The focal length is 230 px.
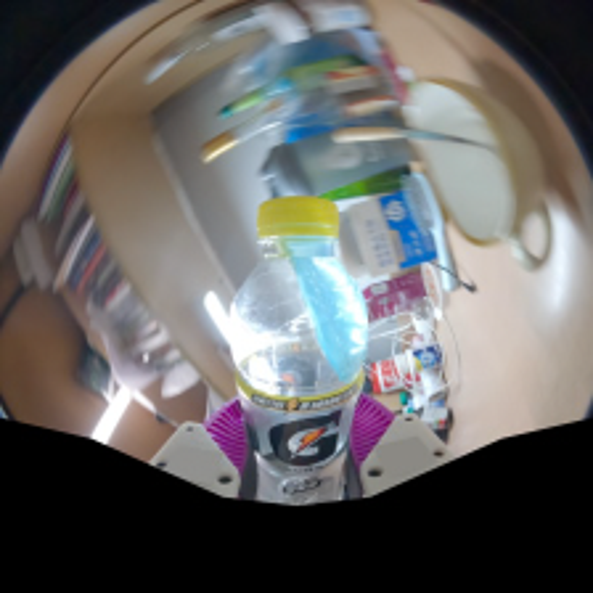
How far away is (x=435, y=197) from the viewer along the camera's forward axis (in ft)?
0.830

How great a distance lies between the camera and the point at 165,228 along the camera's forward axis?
399mm

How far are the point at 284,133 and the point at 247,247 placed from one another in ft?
1.381

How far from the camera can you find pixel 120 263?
282 mm

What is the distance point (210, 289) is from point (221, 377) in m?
0.195

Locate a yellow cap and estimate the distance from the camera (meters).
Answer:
(297, 218), 0.084 meters

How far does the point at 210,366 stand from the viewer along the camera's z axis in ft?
1.389

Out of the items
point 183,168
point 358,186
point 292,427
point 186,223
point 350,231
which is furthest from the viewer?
point 183,168

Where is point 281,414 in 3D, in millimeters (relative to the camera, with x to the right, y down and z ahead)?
(-6, 48, 84)

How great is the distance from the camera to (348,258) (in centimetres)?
40.2

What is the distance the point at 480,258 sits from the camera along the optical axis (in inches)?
7.73

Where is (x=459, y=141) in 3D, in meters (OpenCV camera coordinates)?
(0.107, -0.102, 0.096)

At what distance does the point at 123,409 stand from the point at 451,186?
0.970 m

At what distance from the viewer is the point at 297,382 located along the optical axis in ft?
0.266

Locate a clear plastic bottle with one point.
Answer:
(292, 358)

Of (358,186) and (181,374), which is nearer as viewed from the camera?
(358,186)

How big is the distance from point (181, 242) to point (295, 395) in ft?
1.511

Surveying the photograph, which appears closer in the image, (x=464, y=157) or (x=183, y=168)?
(x=464, y=157)

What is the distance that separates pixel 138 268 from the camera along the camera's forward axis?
31.7 cm
